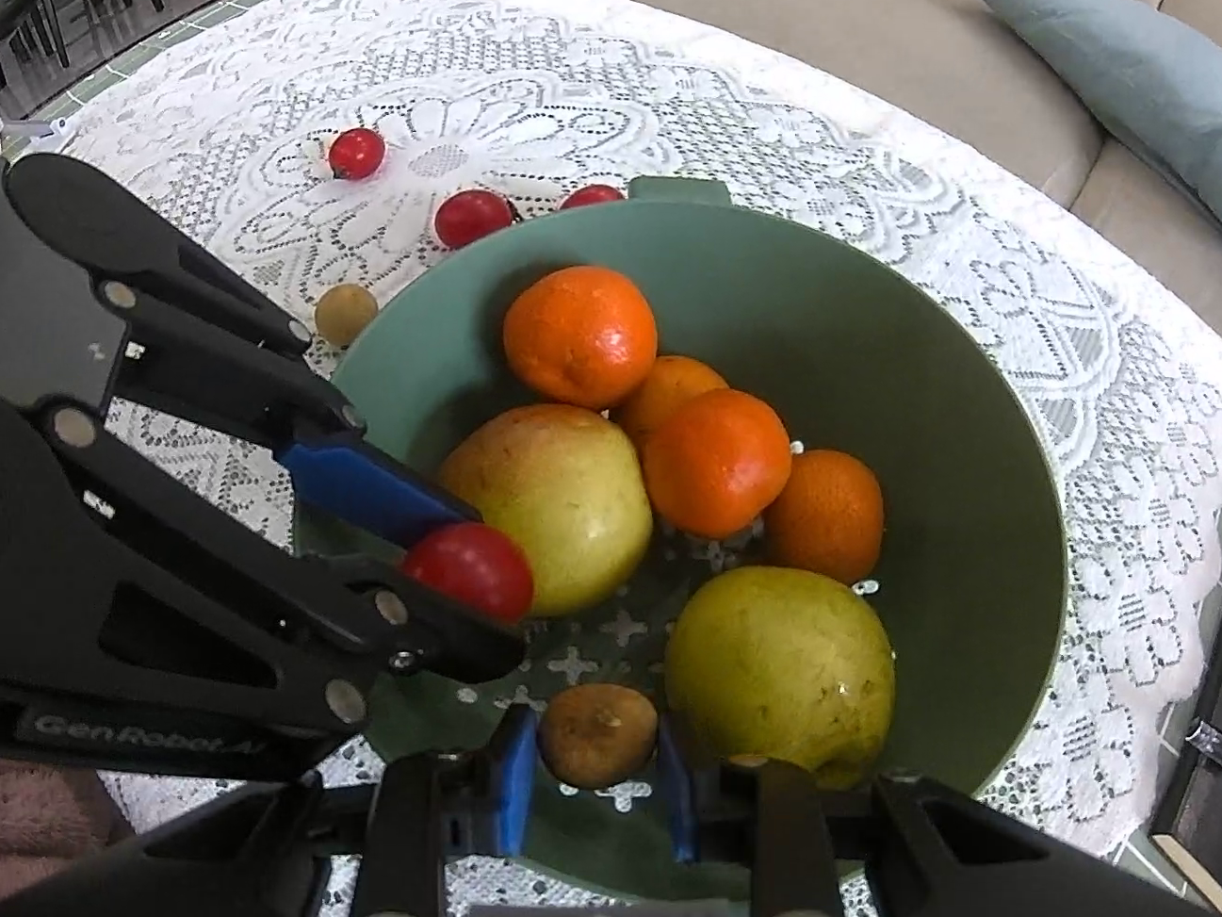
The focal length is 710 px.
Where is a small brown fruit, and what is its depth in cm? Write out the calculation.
Pixel: (598, 733)
Edge pixels: (598, 682), (598, 790)
Span in the image = 790 − 682 = 108 px
Real span ≈ 2.4 cm
Distance from the camera = focal length × real span ÷ span in the image = 710 × 2.4 ÷ 108 = 15.8 cm
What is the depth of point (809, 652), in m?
0.164
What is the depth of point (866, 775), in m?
0.164
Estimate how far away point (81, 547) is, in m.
0.067
